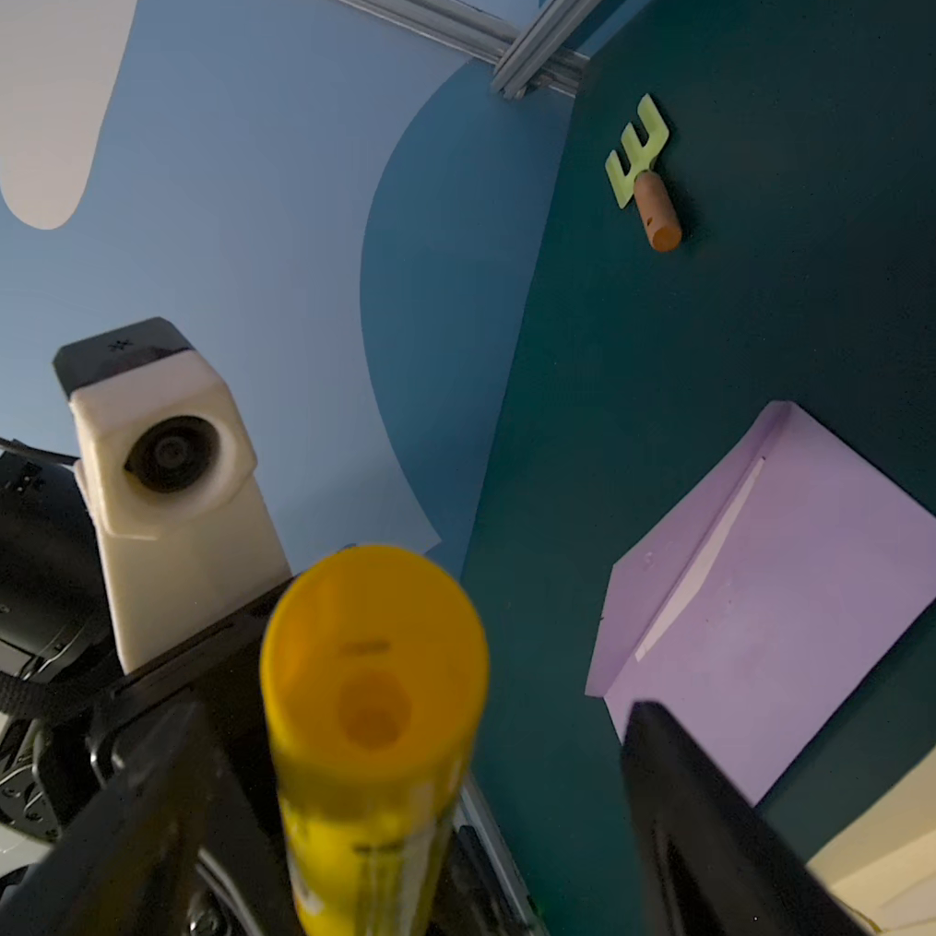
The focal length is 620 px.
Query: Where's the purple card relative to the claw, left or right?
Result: Right
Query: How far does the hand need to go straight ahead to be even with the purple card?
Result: 17.3 cm
